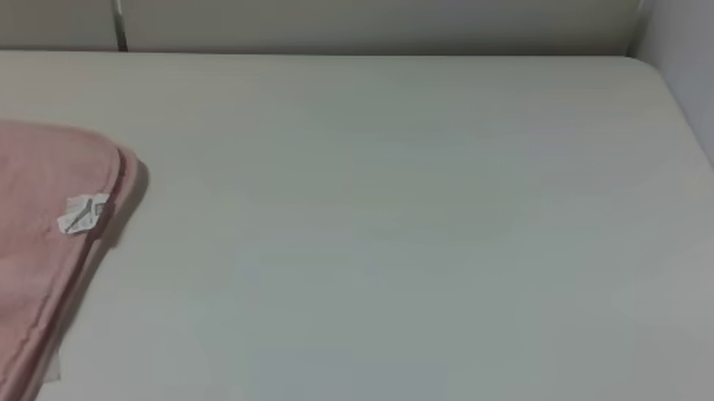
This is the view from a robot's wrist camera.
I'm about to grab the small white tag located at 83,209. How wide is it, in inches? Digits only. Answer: 1.0
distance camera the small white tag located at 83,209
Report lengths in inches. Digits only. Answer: 21.0
